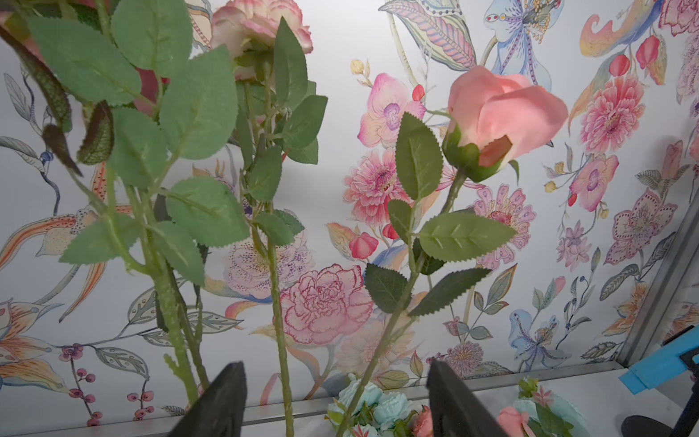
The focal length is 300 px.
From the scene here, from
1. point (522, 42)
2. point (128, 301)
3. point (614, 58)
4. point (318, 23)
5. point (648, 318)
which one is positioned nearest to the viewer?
point (318, 23)

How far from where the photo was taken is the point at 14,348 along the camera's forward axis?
355 mm

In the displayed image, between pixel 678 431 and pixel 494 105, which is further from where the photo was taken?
pixel 678 431

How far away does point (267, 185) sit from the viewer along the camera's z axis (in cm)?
18.9

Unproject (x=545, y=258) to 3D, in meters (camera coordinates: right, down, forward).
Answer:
(0.356, 0.068, 0.562)

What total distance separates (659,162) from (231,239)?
77.3 cm

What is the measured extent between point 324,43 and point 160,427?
52.0 cm

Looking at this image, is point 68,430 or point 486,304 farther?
point 486,304

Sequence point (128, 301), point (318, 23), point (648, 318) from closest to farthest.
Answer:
point (318, 23) → point (128, 301) → point (648, 318)

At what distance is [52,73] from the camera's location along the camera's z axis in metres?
0.125

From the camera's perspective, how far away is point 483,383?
0.592m

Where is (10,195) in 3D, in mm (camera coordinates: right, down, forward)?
(-355, -22, 299)

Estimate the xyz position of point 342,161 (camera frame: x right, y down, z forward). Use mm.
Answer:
(-10, -70, 391)

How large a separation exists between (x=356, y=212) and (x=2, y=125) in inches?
15.18

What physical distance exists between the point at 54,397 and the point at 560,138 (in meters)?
0.810

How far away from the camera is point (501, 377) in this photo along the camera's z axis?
24.23 inches

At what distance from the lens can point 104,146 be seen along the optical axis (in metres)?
0.126

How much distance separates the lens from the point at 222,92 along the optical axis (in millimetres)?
132

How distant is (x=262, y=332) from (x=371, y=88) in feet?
1.157

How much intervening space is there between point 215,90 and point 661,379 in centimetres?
66.2

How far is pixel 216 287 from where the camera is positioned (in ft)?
1.309

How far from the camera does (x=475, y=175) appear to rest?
0.626ft
